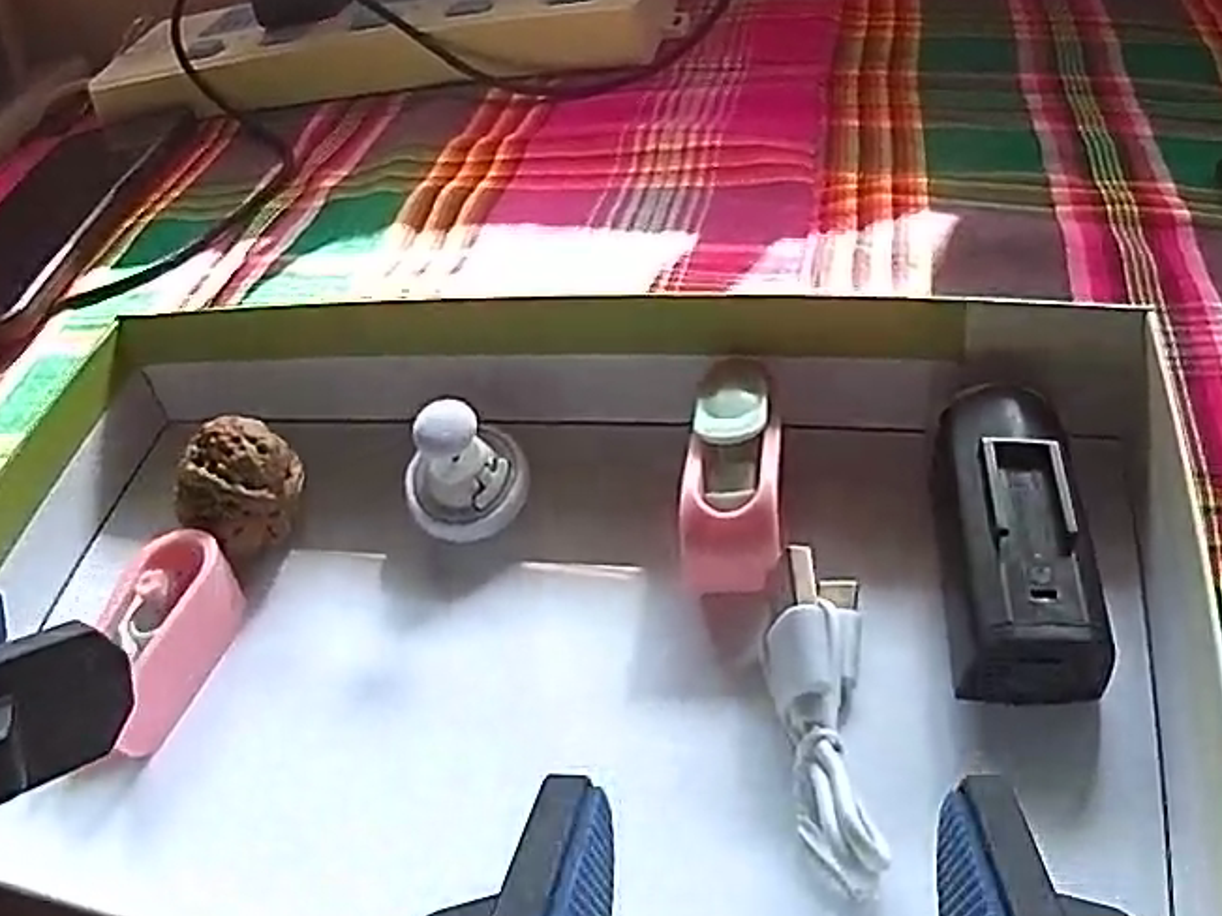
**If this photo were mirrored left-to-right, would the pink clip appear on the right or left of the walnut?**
Left

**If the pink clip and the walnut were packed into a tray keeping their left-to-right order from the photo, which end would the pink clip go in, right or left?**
Right

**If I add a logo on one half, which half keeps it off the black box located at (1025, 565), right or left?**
Left

